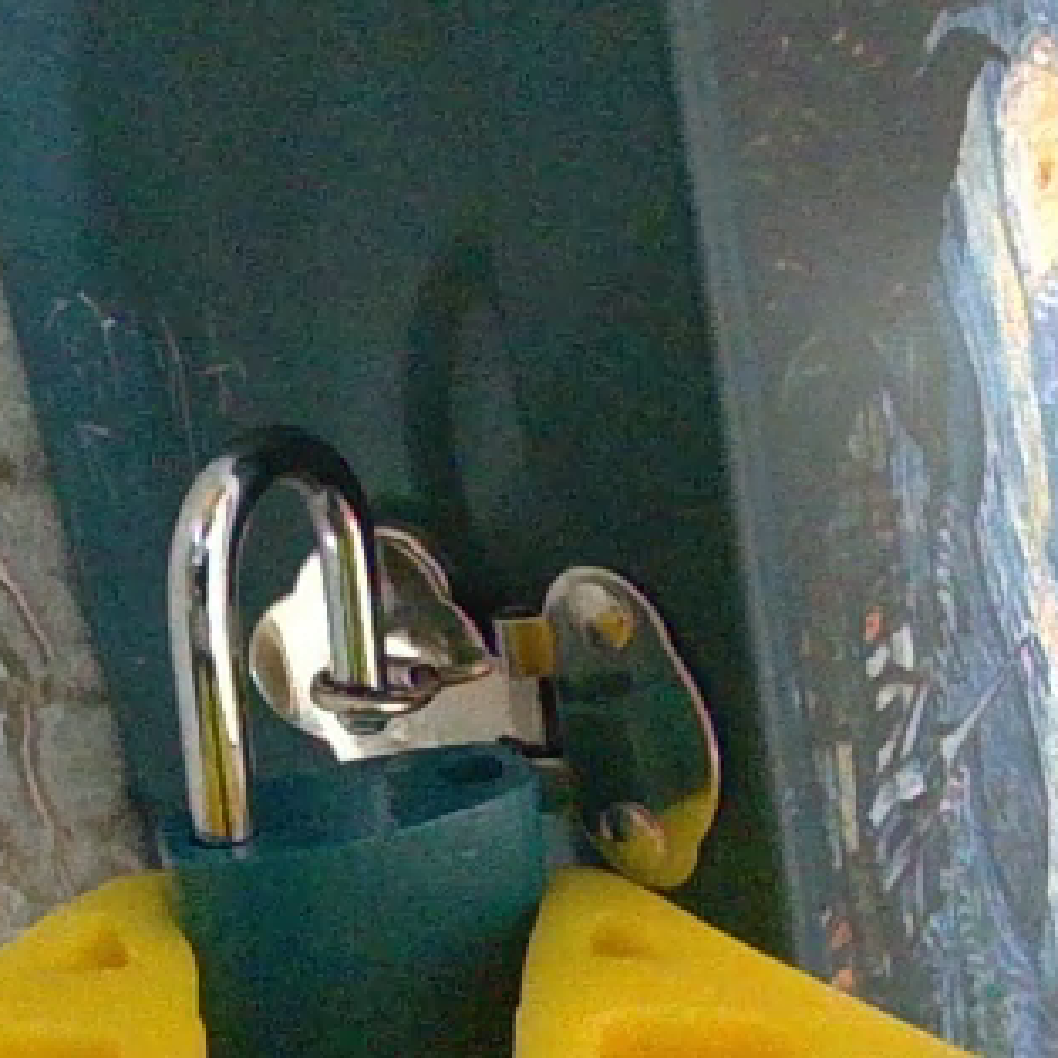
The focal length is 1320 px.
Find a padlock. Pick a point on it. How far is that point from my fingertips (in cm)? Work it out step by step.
Where the fingertips would meet: at (359, 958), depth ≈ 9.3 cm
Padlock: at (358, 897), depth ≈ 7.8 cm
Ahead = object depth − fingertip depth = 7.8 − 9.3 = -1.5 cm
Right of the fingertips ≈ 0.0 cm
Down from the fingertips ≈ -0.9 cm
Straight-line distance = √(ahead² + right² + down²) = √((-1.5)² + 0.0² + (-0.9)²) = 1.7 cm
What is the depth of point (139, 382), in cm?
11.4
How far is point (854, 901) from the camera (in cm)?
9.0
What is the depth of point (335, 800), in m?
0.08
